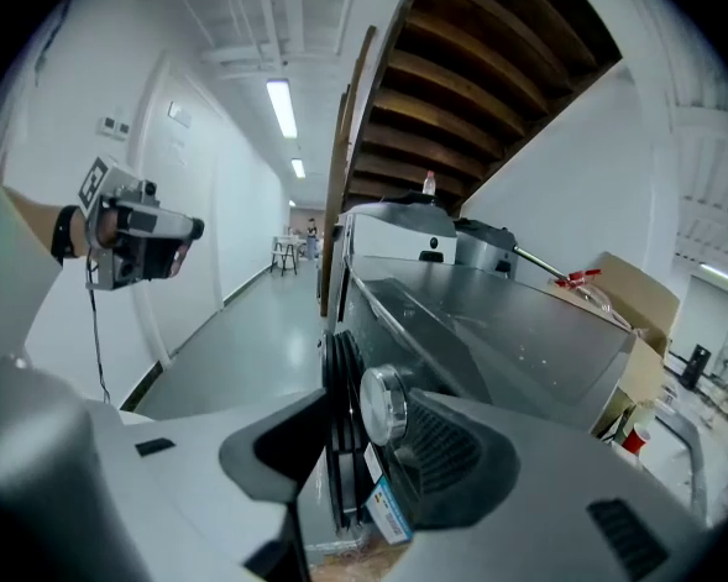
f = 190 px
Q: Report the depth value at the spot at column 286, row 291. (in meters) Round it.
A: Its depth is about 2.84 meters.
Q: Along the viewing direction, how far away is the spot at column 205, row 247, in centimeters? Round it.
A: It's roughly 146 centimeters from the lens.
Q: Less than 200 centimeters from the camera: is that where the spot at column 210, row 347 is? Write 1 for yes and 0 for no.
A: 1
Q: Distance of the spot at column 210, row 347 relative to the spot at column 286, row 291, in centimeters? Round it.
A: Around 166 centimeters, point to point.
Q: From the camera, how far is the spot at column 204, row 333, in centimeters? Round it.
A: 139 centimeters or so.
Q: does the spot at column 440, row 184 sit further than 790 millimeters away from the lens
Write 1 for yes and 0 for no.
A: 1
